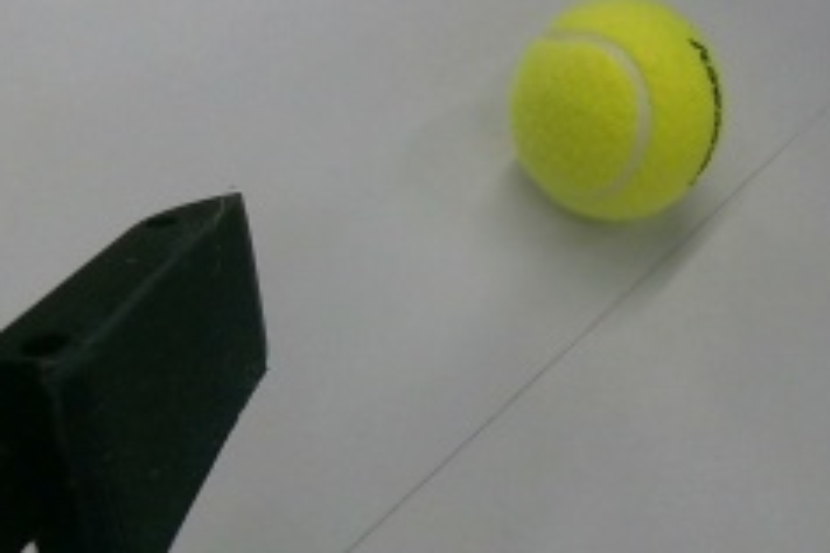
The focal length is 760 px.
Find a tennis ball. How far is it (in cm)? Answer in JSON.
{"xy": [618, 99], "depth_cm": 20.7}
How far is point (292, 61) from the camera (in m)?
0.280
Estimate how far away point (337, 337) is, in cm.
21.9
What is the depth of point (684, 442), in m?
0.214
